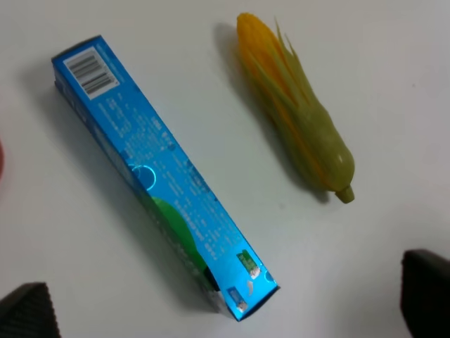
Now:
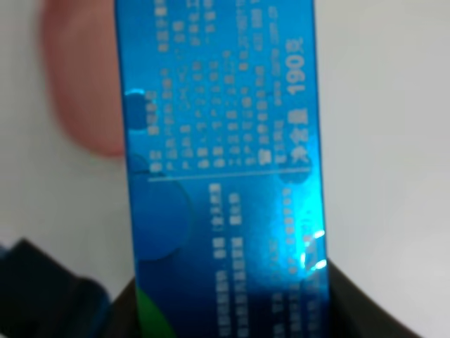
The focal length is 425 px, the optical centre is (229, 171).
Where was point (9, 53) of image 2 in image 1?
out of view
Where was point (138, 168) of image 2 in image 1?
moved
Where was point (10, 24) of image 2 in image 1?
out of view
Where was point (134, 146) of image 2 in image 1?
moved
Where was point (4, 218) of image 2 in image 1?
out of view
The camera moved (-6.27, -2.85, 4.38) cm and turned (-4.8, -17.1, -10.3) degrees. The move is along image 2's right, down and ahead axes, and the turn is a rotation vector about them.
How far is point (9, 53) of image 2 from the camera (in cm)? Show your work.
In image 1: out of view, so can't triangulate
Estimated depth: about 28.3 cm
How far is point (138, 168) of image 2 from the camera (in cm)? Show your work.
In image 1: it moved, so can't triangulate
Estimated depth: about 8.4 cm
